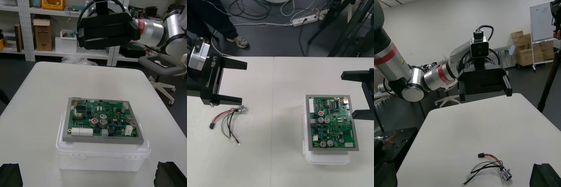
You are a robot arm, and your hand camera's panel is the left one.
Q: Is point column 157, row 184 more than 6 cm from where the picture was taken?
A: Yes.
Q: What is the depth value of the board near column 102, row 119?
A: 39.4 cm.
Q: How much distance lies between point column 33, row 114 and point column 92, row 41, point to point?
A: 41.7 cm.
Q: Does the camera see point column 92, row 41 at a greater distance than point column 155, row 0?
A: No.
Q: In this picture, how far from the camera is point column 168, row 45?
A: 42.1 cm.
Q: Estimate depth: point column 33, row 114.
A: 61.0 cm.
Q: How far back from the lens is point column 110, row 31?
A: 32.4 cm.
